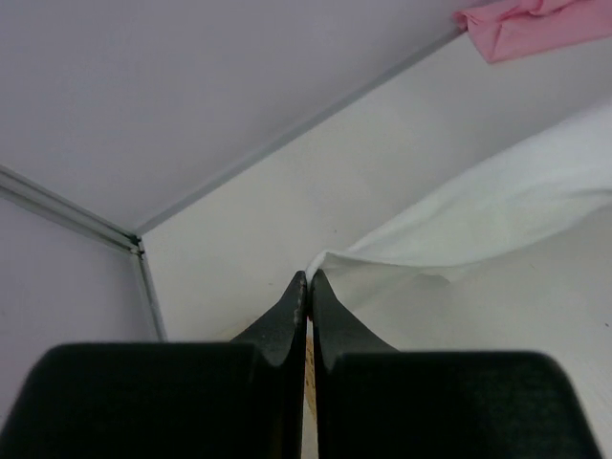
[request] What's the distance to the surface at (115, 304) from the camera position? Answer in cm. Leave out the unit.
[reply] 62.8
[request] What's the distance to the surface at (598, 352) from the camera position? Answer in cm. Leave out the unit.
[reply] 42.0
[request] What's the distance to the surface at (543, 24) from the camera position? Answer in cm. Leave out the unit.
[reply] 60.0
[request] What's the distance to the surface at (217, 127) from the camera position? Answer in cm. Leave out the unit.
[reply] 63.0
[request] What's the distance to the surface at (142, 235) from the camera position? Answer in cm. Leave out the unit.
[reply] 71.5
